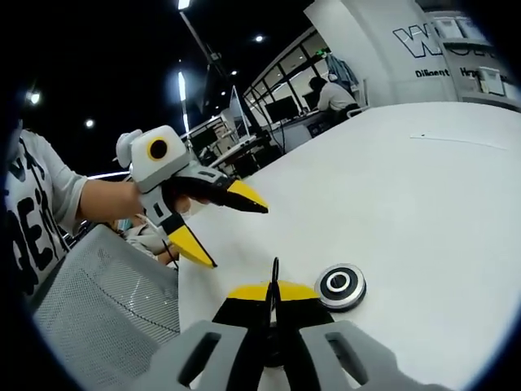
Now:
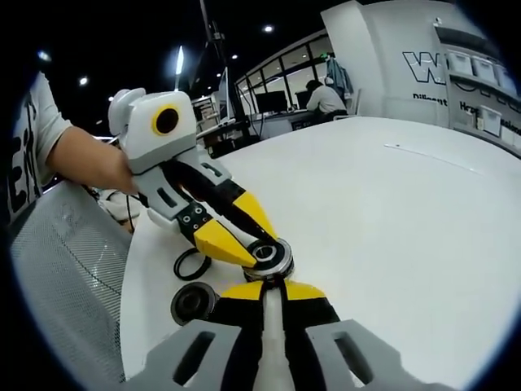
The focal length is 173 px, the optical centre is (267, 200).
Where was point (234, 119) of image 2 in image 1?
[254, 135]
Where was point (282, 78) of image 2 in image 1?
[285, 84]
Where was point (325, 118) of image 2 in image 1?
[339, 116]
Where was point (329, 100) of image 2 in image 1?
[338, 98]
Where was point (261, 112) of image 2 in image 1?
[274, 122]
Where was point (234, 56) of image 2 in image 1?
[234, 72]
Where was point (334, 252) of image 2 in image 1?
[395, 266]
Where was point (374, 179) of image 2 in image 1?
[411, 179]
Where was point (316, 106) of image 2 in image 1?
[327, 105]
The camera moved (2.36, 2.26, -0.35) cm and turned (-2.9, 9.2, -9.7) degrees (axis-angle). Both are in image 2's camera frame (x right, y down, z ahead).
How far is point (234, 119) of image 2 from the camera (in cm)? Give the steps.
Same point in image 1: (254, 135)
Lens distortion: too large to triangulate
Depth by eye ≈ 62.8 cm
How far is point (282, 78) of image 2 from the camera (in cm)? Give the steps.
Same point in image 1: (285, 84)
Lens distortion: too large to triangulate
Depth by eye ≈ 338.1 cm
